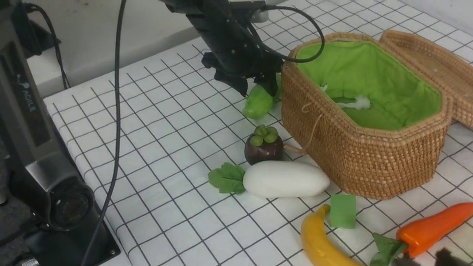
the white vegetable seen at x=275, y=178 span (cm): 12.8
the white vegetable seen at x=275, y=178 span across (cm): 5.3
